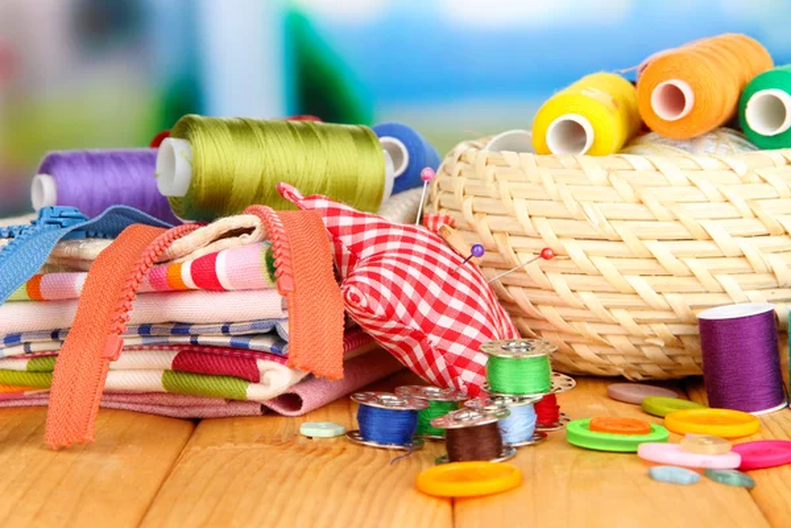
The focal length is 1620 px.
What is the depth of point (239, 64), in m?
0.68
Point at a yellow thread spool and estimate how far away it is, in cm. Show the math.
Location: (588, 118)
Edges: (533, 139), (636, 98)
Size in pixels = √((636 - 533)² + (139 - 98)²) = 111 px
Actual size ≈ 3.2 cm
Distance = focal length × actual size / size in pixels = 1620 × 3.2 / 111 = 46.7 cm
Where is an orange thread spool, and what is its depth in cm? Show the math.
Location: (698, 83)
Edges: (641, 115), (765, 48)
Size in pixels = √((765 - 641)² + (115 - 48)²) = 141 px
Actual size ≈ 4.0 cm
Distance = focal length × actual size / size in pixels = 1620 × 4.0 / 141 = 46.0 cm
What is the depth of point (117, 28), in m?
0.67
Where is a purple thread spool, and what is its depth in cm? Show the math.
Location: (100, 182)
Edges: (34, 177), (166, 198)
Size in pixels = √((166 - 34)² + (198 - 177)²) = 134 px
Actual size ≈ 4.3 cm
Distance = focal length × actual size / size in pixels = 1620 × 4.3 / 134 = 52.0 cm
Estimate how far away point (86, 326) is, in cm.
38.4
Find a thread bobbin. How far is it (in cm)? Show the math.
Location: (472, 423)
Edges: (431, 420), (516, 449)
Size in pixels = √((516 - 431)² + (449 - 420)²) = 90 px
Actual size ≈ 2.0 cm
Distance = focal length × actual size / size in pixels = 1620 × 2.0 / 90 = 36.0 cm
